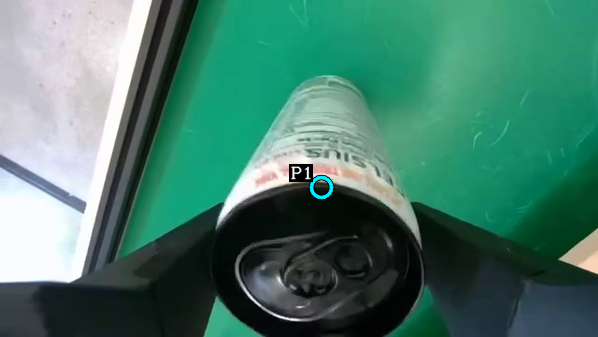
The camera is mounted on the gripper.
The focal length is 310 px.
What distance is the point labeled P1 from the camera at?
0.071 m.
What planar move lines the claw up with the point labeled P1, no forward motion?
Left: 0.005 m and up: 0.027 m.
